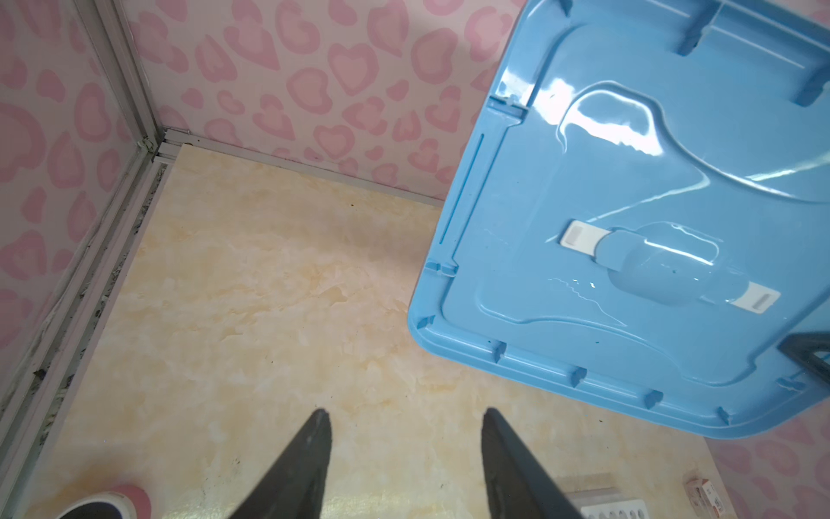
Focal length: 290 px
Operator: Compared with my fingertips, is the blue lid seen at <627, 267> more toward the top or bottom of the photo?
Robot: The blue lid seen at <627, 267> is closer to the top edge than the fingertips.
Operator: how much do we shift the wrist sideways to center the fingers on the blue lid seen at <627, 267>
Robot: Taken left-right from the claw, the blue lid seen at <627, 267> is located 156 millimetres to the right.
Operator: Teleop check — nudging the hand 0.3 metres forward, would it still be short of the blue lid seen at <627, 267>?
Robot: no
